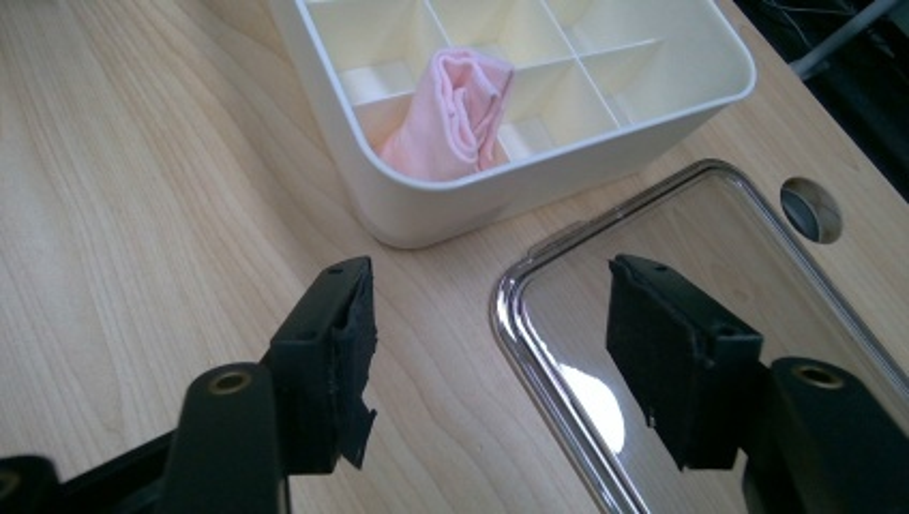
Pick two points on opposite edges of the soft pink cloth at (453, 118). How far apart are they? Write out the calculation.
Actual size ≈ 4.2 cm
Endpoints: (410, 94), (497, 142)
Apparent size = √((497 − 410)² + (142 − 94)²) = 99 px
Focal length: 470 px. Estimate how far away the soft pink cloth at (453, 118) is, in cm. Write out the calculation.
Depth = focal length × actual size ÷ apparent size = 470 × 4.2 ÷ 99 = 19.9 cm
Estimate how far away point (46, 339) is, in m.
0.182
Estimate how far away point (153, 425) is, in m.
0.180
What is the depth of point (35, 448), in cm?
16.9
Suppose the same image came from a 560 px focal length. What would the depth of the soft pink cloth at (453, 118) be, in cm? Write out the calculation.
Depth = focal length × actual size ÷ apparent size = 560 × 4.2 ÷ 99 = 23.8 cm
